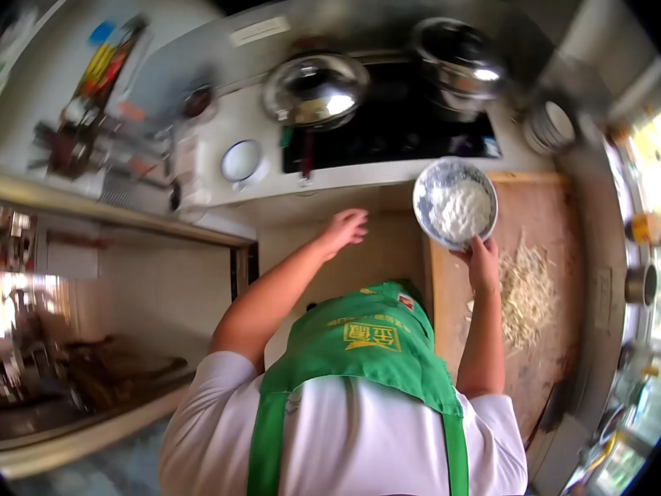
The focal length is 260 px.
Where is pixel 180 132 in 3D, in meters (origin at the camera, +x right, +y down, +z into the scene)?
(-0.632, -0.494, 0.866)

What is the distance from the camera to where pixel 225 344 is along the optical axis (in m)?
0.348

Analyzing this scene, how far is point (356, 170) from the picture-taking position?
0.717m

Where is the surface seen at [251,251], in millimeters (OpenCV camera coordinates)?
(-514, 21, 1620)

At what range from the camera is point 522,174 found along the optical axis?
0.652 meters

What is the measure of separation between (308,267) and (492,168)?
671 mm

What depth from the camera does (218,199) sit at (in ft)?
2.650

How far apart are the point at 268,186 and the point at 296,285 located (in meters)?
0.442

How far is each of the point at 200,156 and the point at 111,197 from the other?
1.492 ft

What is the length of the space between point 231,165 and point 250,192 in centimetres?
12.4

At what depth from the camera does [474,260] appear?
43.6 cm

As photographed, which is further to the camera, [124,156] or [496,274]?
[124,156]

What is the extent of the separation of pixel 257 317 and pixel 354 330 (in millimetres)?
155

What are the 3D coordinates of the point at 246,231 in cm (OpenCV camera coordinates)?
(-58.9, -11.5, 171.6)

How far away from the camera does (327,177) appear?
0.714 meters

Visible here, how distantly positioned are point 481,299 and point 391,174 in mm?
456

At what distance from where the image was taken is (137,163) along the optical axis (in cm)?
52.7

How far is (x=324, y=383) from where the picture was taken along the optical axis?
24.9 cm

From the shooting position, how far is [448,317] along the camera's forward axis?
65.8 centimetres
